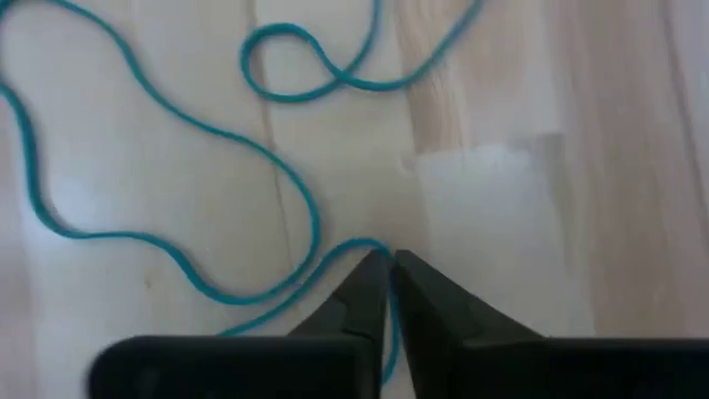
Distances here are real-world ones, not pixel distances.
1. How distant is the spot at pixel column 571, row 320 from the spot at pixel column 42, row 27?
Around 20.1 cm.
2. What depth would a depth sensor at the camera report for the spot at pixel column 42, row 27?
12.6 cm from the camera.
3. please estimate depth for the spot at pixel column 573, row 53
Close to 10.6 cm.
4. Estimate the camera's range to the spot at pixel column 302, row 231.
11.5 cm, roughly.
